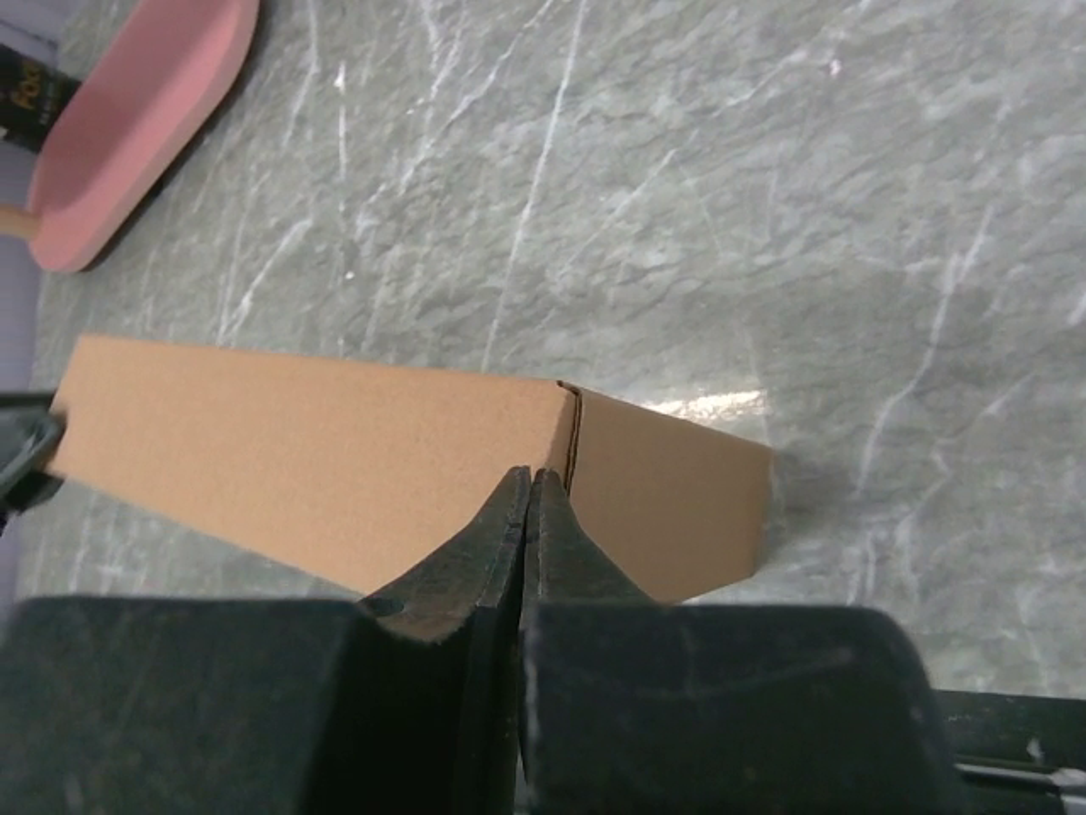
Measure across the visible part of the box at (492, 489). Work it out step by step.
True size ~ 30.1 cm
Edge pixels: (61, 447), (763, 516)
Size in the image = sqrt((763 - 61)**2 + (516 - 447)**2) = 705 px
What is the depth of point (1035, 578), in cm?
25.2
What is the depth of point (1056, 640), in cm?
24.7
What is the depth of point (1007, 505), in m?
0.260
